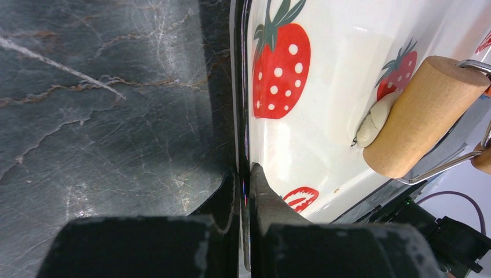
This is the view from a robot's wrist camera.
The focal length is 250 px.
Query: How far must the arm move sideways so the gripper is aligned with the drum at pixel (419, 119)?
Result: 12.5 cm to the right
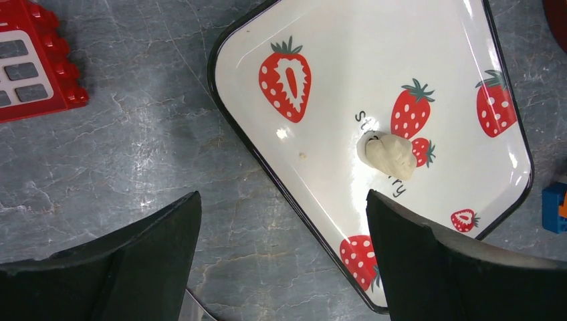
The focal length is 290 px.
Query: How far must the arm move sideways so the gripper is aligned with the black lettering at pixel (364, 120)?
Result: 7.6 cm to the right
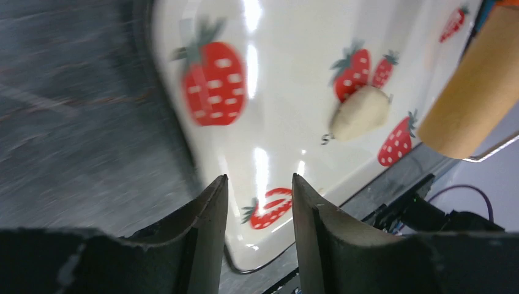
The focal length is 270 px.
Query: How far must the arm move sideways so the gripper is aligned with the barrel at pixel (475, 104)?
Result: 14.0 cm to the right
